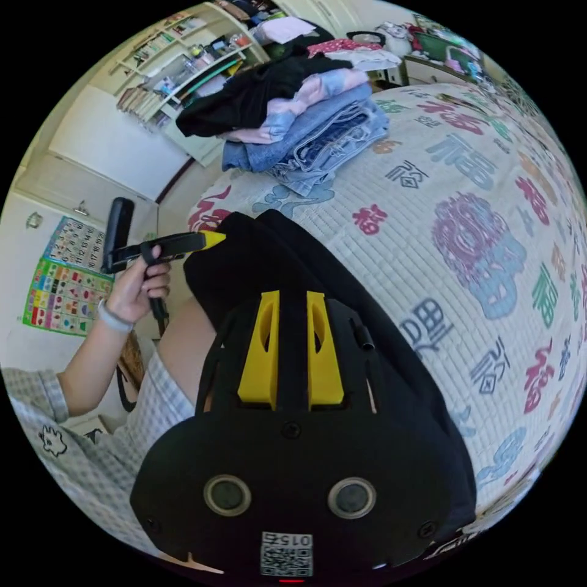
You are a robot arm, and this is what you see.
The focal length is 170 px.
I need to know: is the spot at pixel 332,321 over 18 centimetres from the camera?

no

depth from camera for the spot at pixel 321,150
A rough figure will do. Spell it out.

twenty centimetres

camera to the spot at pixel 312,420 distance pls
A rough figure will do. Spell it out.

five centimetres

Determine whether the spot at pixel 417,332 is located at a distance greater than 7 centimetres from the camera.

yes

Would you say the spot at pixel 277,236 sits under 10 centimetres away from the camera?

no

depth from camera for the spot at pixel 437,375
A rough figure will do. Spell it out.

fifteen centimetres

